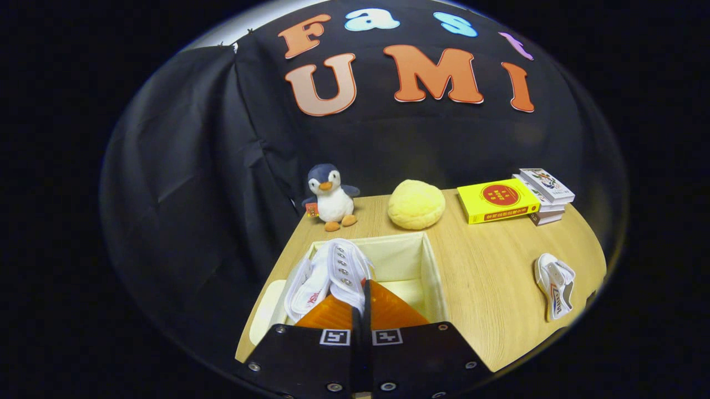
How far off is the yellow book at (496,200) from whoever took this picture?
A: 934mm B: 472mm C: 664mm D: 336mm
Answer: B
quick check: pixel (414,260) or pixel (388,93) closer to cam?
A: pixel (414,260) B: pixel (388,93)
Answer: A
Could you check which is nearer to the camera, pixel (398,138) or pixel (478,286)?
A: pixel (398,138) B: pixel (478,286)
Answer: B
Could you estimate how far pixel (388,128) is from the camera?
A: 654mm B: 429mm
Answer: A
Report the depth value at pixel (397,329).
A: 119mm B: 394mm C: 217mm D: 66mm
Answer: D
